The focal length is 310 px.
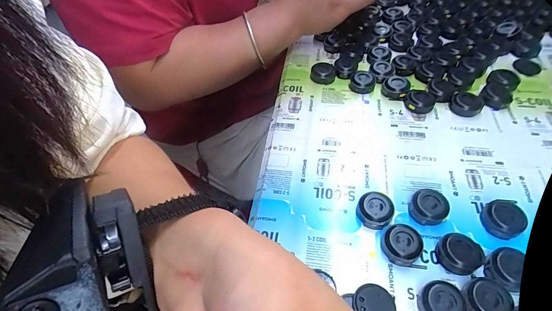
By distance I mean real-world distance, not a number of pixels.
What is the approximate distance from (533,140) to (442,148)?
0.301 feet

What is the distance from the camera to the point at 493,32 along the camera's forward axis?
41.2 cm

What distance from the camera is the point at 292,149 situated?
0.323m

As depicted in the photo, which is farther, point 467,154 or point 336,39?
point 336,39

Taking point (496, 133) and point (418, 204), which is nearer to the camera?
point (418, 204)

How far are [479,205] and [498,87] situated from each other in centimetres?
15.6

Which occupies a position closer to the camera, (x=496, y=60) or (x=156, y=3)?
(x=156, y=3)

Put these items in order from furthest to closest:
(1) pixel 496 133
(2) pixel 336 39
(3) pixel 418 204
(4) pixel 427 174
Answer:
(2) pixel 336 39, (1) pixel 496 133, (4) pixel 427 174, (3) pixel 418 204

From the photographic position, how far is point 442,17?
44.8cm

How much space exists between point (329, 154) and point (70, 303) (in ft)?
0.822

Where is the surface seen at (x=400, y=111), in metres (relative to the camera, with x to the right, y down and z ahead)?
(0.138, -0.049, 0.348)

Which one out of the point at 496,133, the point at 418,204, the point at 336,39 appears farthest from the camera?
the point at 336,39

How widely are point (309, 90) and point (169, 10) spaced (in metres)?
0.182

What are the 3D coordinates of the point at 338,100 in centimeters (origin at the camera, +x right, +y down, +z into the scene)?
(7.4, -6.4, 36.8)

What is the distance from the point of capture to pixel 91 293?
4.21 inches

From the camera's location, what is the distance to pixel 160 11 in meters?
0.342

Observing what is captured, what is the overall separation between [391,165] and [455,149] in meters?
0.067

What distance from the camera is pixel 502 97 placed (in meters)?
0.340

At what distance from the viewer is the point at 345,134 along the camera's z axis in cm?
33.2

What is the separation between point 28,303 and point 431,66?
1.344 feet

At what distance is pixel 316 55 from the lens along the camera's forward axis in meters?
0.427

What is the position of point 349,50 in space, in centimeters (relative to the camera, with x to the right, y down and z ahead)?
(9.5, -13.5, 40.4)

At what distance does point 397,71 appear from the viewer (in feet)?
1.253
